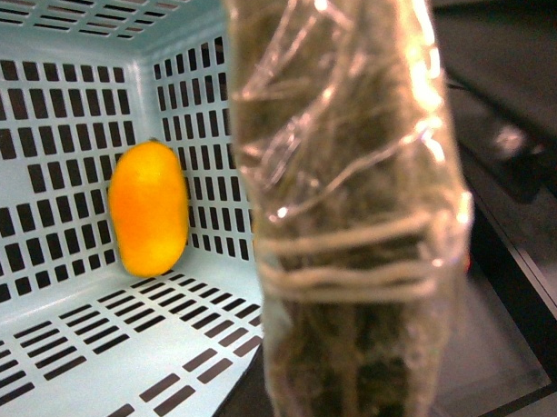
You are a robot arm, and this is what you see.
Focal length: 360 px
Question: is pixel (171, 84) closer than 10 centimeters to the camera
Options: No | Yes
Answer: No

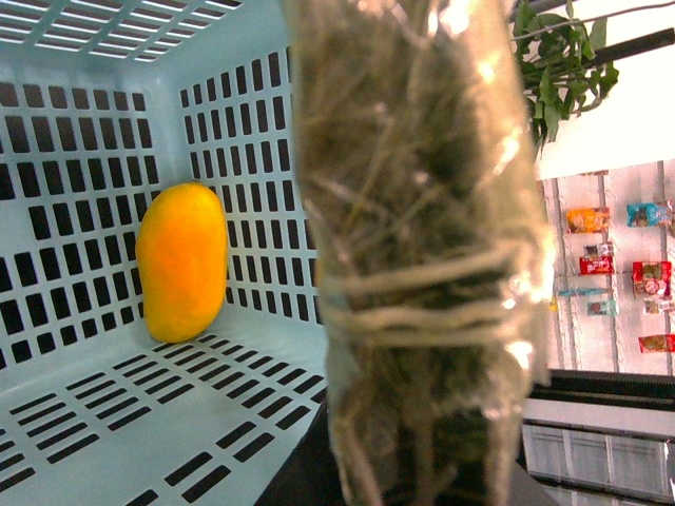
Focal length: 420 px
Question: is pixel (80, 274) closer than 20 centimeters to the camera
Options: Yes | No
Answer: No

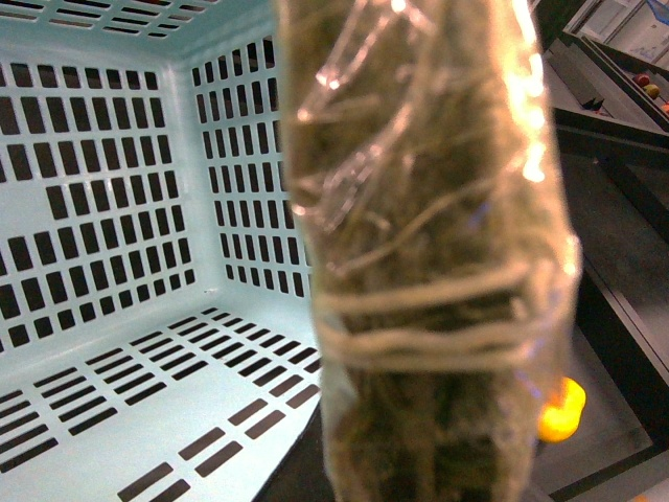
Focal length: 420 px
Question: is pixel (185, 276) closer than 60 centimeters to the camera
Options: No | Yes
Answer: Yes

